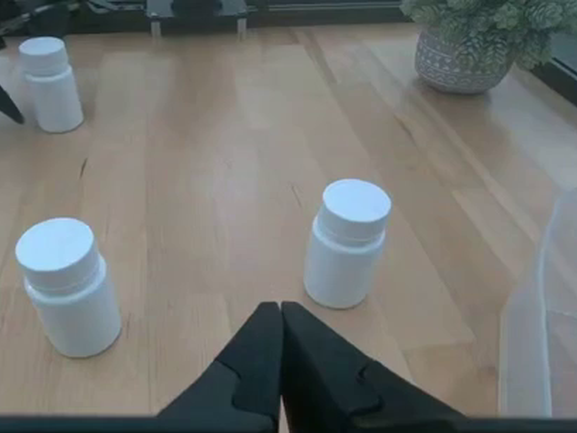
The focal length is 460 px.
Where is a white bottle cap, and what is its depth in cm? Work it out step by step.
Position in the image: (58, 255)
Edge pixels: (21, 267), (93, 243)
Span in pixels = sqrt((93 - 21)^2 + (267 - 243)^2) = 76 px
Real span ≈ 3.3 cm
Depth = focal length * real span / span in pixels = 460 * 3.3 / 76 = 20.0 cm
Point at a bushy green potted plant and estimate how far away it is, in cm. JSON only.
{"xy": [484, 34], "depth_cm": 39.6}
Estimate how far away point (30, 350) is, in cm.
25.2
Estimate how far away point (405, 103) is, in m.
0.457
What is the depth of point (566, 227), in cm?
24.6
